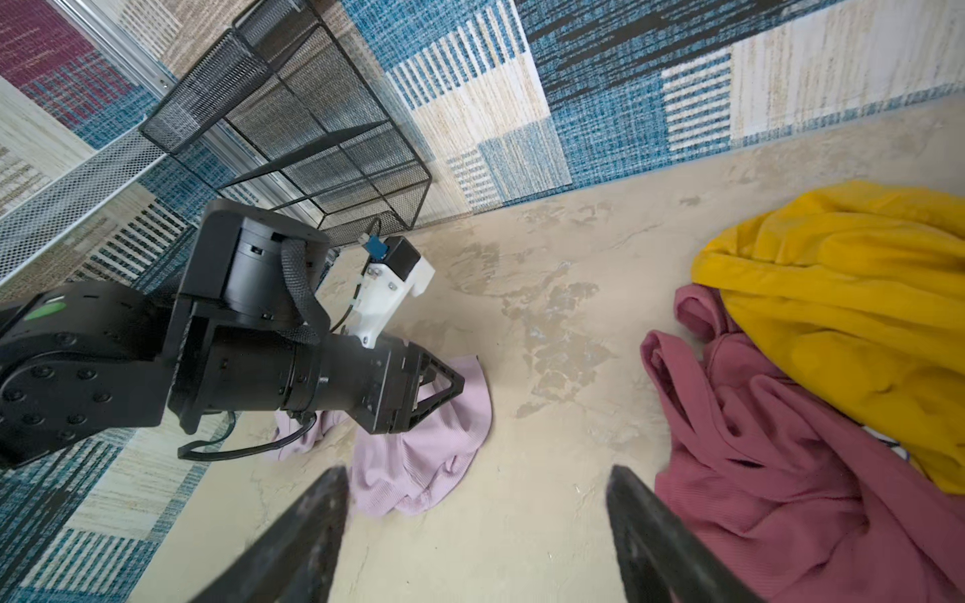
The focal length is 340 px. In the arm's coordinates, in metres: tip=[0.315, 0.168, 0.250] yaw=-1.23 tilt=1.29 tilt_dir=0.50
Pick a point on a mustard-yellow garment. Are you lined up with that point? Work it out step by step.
Mustard-yellow garment: at (839, 275)
Where the gripper would land if lowered vertically: (631, 589)
Offset right in the picture ≈ 0.184 m
Offset up in the picture ≈ 0.126 m
Picture right, in the arm's axes = (cos(yaw), sin(yaw)) = (cos(-1.23), sin(-1.23)) = (0.334, -0.942)
Picture up, in the arm's axes = (-sin(yaw), cos(yaw)) = (0.942, 0.334)
Move = offset right · picture right + offset up · picture up = 0.184 · (0.334, -0.942) + 0.126 · (0.942, 0.334) = (0.180, -0.131) m
Target = tip + move = (0.315, 0.168) + (0.180, -0.131) = (0.495, 0.037) m
Length of the move = √(0.180² + (-0.131)²) = 0.223 m
Lined up (within 0.02 m)? 0.223 ≥ 0.02, so no
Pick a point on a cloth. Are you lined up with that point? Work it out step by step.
Cloth: at (809, 507)
Where the gripper would land if lowered vertically: (631, 589)
Offset right in the picture ≈ 0.115 m
Offset up in the picture ≈ 0.024 m
Picture right, in the arm's axes = (cos(yaw), sin(yaw)) = (cos(-1.23), sin(-1.23)) = (0.334, -0.942)
Picture up, in the arm's axes = (-sin(yaw), cos(yaw)) = (0.942, 0.334)
Move = offset right · picture right + offset up · picture up = 0.115 · (0.334, -0.942) + 0.024 · (0.942, 0.334) = (0.061, -0.100) m
Target = tip + move = (0.315, 0.168) + (0.061, -0.100) = (0.376, 0.068) m
Length of the move = √(0.061² + (-0.100)²) = 0.117 m
Lined up (within 0.02 m)? 0.117 ≥ 0.02, so no
